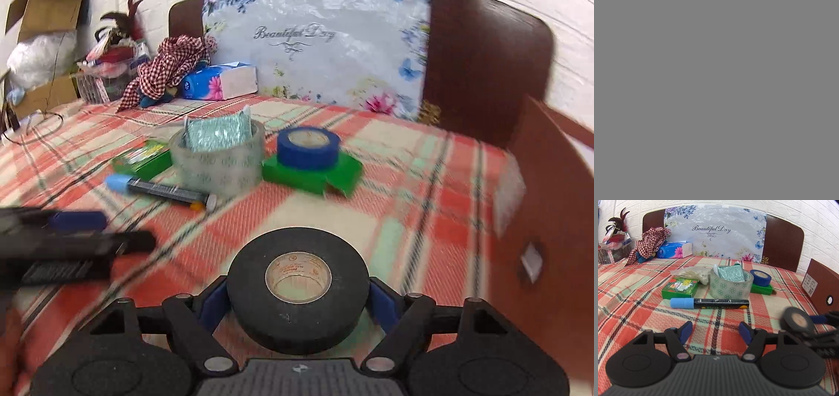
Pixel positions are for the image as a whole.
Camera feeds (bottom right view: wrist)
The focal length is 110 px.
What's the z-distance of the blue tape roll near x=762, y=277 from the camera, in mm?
Looks like 237 millimetres.
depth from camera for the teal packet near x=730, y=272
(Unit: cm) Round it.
22 centimetres or so.
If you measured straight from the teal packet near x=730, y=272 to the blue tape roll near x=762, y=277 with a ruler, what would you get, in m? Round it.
That's roughly 0.08 metres.
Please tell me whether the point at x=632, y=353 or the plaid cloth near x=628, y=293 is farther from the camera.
It's the plaid cloth near x=628, y=293.
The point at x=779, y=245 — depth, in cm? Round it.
It's about 41 centimetres away.
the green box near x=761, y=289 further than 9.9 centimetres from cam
yes
